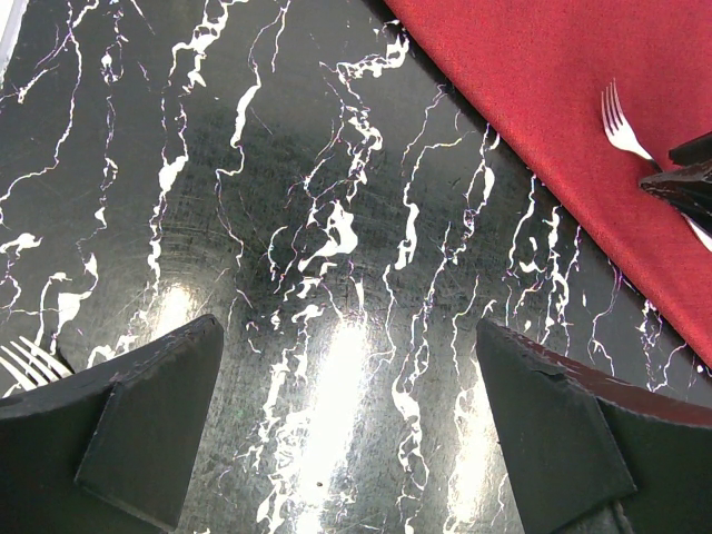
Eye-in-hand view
How far must you still advance to be level with the silver metal fork near 619,132? 259 millimetres
does the gripper need to shift right to line up with the silver metal fork near 619,132 yes
Could you work out how far sideways the hand needs to shift to line up with the cloth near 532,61? right: 147 millimetres
